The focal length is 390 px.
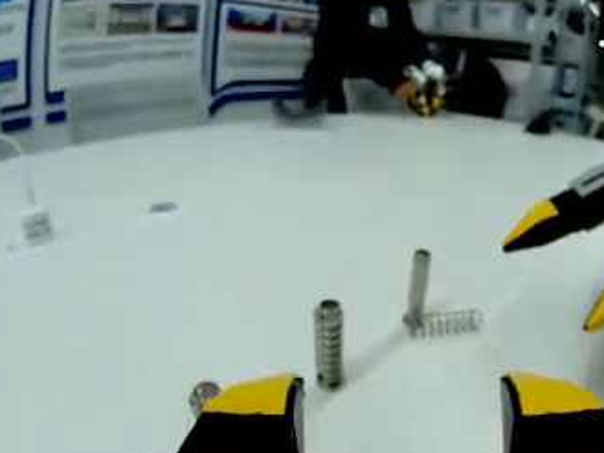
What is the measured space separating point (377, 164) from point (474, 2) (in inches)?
86.95

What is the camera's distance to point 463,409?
0.622 feet

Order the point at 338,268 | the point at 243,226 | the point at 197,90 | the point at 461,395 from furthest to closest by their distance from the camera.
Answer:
the point at 197,90
the point at 243,226
the point at 338,268
the point at 461,395

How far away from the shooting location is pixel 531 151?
0.901 m

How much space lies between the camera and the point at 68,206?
0.478 metres

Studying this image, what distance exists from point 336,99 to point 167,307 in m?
1.300

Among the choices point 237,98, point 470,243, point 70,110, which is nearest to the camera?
point 470,243

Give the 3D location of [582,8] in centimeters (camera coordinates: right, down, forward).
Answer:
(222.3, -181.9, 220.6)

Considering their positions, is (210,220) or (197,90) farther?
(197,90)

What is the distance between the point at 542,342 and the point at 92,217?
49.6 cm

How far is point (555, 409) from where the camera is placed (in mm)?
75

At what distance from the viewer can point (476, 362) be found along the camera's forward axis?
224 millimetres

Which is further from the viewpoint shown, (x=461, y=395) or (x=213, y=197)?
(x=213, y=197)

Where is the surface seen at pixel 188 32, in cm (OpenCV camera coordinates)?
(-69.6, -105.8, 194.7)

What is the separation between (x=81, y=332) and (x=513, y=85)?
8.260ft

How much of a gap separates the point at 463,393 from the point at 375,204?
12.76 inches

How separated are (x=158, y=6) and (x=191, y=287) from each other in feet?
6.671

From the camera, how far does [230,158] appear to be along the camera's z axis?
71.5 cm

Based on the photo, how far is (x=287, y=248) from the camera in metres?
0.385

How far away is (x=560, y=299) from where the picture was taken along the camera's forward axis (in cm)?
27.7

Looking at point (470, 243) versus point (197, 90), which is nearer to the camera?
point (470, 243)

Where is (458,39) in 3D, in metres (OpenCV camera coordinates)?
(1.048, -1.321, 2.341)

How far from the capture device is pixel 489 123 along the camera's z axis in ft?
4.487
